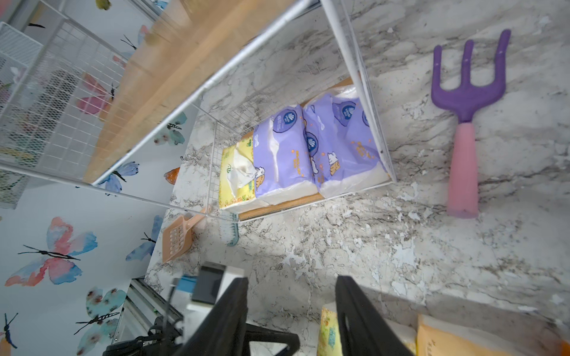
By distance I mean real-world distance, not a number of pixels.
| pixel x=281, y=242 ↔ pixel x=239, y=180 distance | 125 millimetres |
| Euclidean distance pixel x=146, y=322 to pixel x=448, y=101 | 745 millimetres |
| viewer distance to pixel x=281, y=242 | 347 millimetres |
